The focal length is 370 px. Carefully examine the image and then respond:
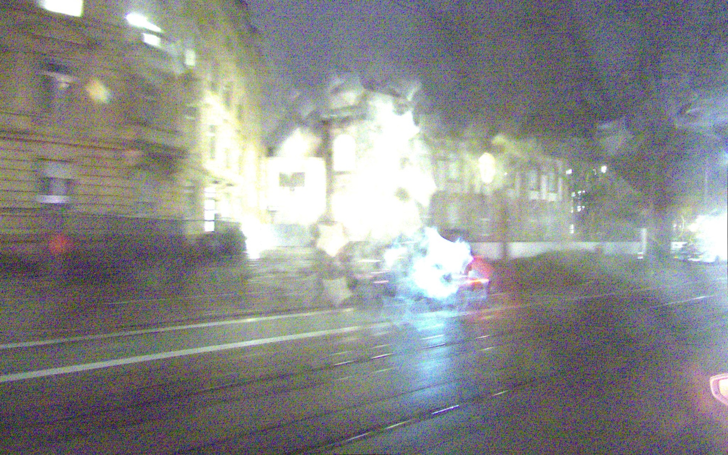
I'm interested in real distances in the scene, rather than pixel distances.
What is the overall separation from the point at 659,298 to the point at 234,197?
25706 mm

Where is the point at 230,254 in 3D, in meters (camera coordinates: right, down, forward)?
(-6.83, 1.16, 18.74)

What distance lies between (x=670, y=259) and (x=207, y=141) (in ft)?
85.5

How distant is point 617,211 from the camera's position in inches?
1303

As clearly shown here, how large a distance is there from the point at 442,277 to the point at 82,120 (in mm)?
15457

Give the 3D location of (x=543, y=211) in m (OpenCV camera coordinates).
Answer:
(14.43, -1.45, 30.50)

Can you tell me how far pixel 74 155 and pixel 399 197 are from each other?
52.3ft

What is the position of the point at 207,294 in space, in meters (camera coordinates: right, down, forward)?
(-3.73, 1.45, 8.78)

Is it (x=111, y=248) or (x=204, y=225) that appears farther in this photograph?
(x=204, y=225)

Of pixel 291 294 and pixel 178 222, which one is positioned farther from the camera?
pixel 178 222

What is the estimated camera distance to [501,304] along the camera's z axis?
8.01 metres

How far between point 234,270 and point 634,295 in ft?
37.2

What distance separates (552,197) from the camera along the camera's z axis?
3115 centimetres

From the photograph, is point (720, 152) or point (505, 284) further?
point (720, 152)

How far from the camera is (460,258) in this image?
8.67 meters

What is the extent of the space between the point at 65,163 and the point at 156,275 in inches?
309

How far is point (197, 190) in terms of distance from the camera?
20536 millimetres

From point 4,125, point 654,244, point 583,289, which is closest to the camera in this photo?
point 583,289

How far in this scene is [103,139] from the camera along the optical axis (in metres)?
15.1

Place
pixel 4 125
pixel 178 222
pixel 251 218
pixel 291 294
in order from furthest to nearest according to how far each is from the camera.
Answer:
pixel 251 218 > pixel 178 222 > pixel 4 125 > pixel 291 294

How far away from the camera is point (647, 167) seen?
19.3 m

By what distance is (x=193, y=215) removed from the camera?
58.8ft

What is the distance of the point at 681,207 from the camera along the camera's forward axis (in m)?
62.0
